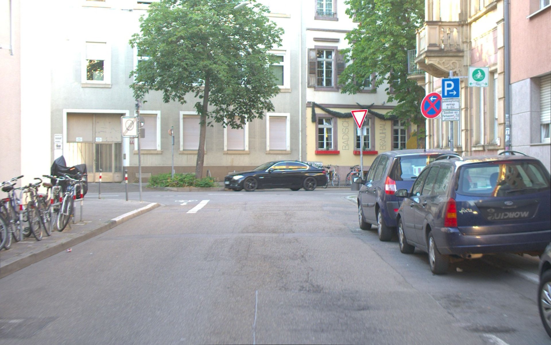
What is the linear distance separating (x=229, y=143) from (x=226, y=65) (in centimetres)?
1005

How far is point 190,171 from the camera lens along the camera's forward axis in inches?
2095

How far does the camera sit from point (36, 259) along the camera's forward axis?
14.3 m

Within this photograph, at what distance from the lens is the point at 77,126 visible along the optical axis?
51477mm

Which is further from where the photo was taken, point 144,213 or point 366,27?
point 366,27

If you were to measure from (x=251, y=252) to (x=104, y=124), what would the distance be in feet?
124

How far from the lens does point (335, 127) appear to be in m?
56.7

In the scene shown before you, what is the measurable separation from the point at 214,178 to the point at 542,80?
27477mm

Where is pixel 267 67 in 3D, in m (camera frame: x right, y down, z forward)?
(-0.29, -4.79, 46.62)

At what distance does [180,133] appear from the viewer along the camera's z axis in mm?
46653

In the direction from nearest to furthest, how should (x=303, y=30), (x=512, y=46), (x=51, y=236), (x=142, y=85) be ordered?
(x=51, y=236), (x=512, y=46), (x=142, y=85), (x=303, y=30)

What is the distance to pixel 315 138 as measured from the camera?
56.0m

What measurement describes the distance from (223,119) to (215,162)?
239 centimetres

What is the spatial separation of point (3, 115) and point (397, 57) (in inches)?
1219

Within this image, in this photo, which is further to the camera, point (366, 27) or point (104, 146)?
point (366, 27)

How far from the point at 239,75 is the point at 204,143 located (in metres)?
8.77

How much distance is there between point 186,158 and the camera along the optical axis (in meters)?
53.1

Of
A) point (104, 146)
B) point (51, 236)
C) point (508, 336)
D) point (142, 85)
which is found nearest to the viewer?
point (508, 336)

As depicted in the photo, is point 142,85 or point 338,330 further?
point 142,85

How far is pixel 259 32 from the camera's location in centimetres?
4707

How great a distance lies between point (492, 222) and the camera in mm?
11991

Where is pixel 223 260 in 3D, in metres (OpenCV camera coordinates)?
(-0.73, 1.34, 14.47)

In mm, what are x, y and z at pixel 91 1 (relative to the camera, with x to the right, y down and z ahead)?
(-9493, -8656, 51125)
